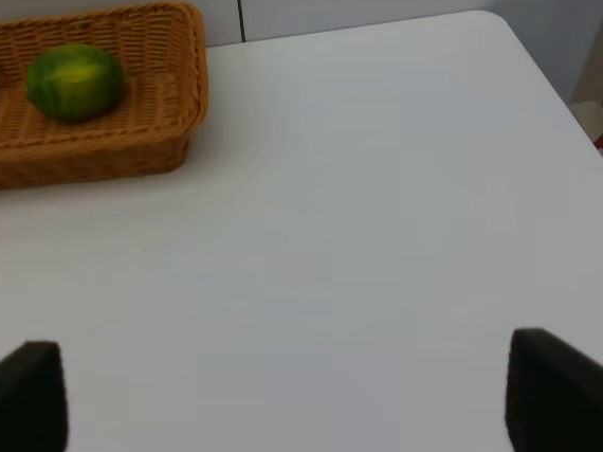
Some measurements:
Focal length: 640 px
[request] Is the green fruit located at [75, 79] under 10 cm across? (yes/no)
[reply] Yes.
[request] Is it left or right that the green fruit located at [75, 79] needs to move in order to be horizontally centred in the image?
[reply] right
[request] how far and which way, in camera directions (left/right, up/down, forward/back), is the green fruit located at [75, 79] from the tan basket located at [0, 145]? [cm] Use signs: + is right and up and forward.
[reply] 4.2, 6.0, 5.0
